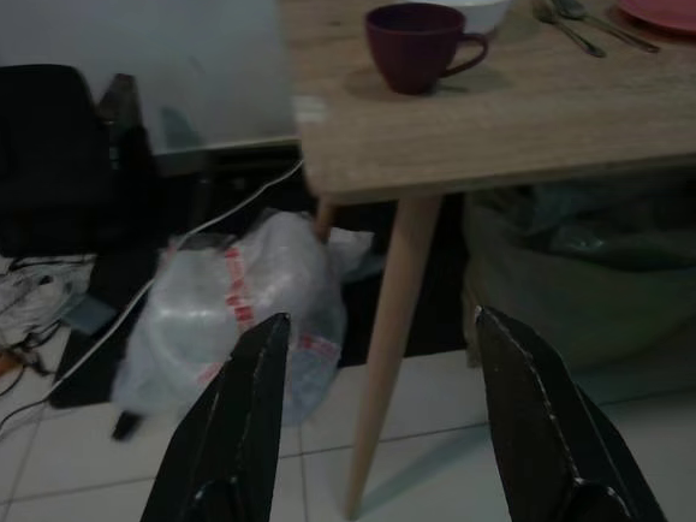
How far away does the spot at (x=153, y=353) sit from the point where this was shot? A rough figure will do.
About 85 cm

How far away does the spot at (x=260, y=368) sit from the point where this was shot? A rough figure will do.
About 8 cm

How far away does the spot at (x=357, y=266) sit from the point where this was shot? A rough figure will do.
About 118 cm

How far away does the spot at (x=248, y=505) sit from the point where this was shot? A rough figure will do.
About 7 cm

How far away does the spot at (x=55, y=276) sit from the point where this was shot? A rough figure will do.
About 121 cm

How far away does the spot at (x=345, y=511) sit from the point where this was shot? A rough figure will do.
About 79 cm

